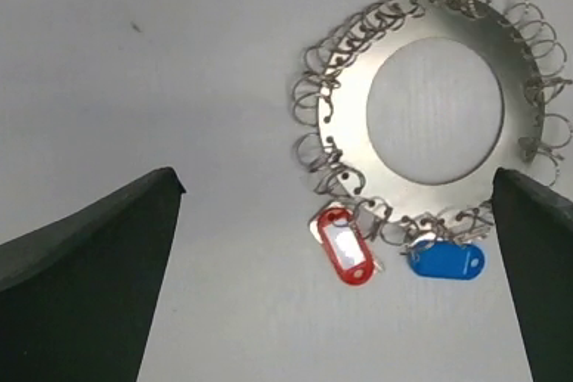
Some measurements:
Based on the image, is the blue tag seen at (449, 261) more than 8.4 mm across? True or false?
true
To bring the blue tag seen at (449, 261) to the red tag seen at (347, 251), is the motion to the right or to the left in the image?
left
Is a gripper opening of 41 mm too small to fit around the red tag seen at (347, 251)? True or false?
false
